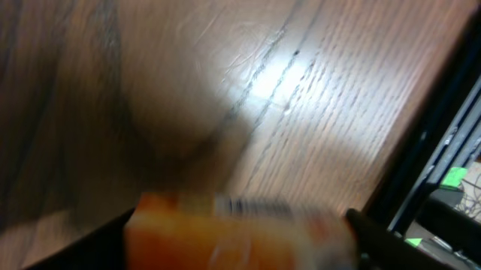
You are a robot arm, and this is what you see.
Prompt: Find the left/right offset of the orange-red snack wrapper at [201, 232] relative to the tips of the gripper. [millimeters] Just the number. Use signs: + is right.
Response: -10

